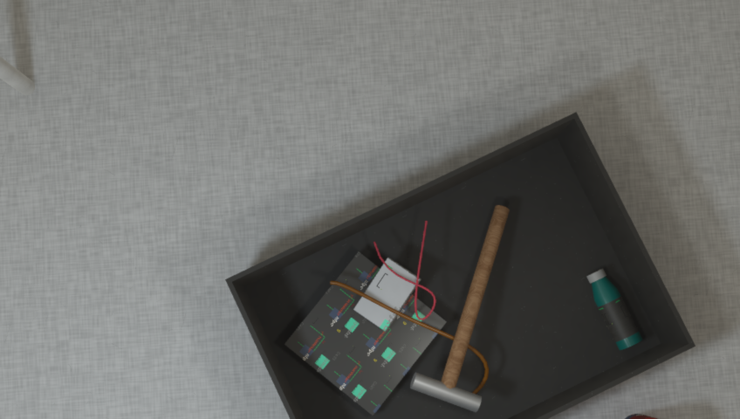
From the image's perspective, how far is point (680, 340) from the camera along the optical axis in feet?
5.792

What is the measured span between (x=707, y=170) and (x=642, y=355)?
33.8 cm

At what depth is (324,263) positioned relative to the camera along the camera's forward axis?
1908 mm

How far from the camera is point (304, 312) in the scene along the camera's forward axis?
1899mm

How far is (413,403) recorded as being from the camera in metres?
1.882

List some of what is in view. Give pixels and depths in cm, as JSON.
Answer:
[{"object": "box", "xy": [387, 294], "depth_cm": 183.0}]

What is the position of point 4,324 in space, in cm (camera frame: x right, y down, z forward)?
(-60.8, 19.1, 190.0)

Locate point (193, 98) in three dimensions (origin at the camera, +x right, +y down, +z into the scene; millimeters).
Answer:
(-301, -190, 1944)

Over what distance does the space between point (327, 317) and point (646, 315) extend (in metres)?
0.530

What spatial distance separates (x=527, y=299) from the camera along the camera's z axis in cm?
190.1

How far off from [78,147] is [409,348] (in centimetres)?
65.4

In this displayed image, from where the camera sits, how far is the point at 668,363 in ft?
6.209

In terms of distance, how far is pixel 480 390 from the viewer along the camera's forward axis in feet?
6.182

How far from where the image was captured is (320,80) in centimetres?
194.7

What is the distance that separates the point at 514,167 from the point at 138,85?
655mm
